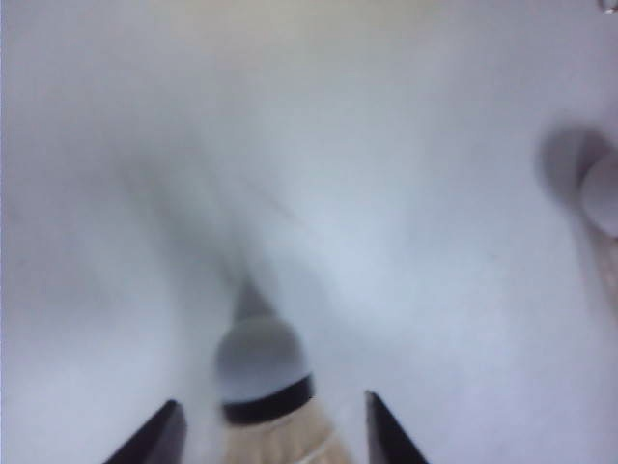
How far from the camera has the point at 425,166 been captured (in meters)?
0.13

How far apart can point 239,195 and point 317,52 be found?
45mm

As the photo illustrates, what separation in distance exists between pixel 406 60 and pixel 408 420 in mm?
114

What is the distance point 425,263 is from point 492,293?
26 mm

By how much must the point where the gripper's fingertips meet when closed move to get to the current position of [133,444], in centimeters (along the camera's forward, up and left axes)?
(-1.4, -0.1, 2.4)

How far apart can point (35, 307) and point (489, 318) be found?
137mm

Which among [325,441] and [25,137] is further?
[325,441]

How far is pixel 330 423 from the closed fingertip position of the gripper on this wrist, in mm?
55

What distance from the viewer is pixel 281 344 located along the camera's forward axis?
12.5cm

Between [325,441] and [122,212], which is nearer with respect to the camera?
[122,212]

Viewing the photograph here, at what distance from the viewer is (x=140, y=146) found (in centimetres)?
11.8

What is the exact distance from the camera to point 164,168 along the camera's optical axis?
0.394ft

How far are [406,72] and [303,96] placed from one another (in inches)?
1.20

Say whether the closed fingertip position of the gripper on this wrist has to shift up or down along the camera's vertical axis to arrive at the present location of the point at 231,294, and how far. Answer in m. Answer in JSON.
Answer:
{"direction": "up", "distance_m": 0.020}

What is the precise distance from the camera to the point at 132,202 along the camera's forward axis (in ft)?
0.40

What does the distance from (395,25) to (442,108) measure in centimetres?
2.7

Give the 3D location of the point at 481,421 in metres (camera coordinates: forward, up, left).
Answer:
(0.152, -0.065, -0.057)

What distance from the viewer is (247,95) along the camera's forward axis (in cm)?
12.0

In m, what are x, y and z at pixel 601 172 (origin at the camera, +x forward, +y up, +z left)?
(0.131, 0.018, -0.085)

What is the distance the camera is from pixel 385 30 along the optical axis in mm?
123

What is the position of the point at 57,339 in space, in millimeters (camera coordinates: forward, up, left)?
(124, -30, 73)

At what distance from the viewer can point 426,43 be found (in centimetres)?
12.5

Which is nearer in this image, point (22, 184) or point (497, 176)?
point (22, 184)

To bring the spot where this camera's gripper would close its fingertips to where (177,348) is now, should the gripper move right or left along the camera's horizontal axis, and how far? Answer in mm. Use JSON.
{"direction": "left", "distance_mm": 32}

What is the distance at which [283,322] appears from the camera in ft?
0.44
